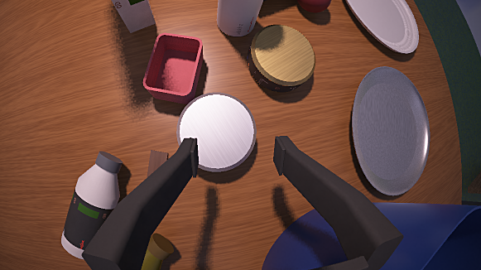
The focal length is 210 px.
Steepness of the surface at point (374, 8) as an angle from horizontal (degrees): 0 degrees
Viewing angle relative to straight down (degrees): 10 degrees
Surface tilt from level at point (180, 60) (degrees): 0 degrees
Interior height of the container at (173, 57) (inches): 1.5 inches
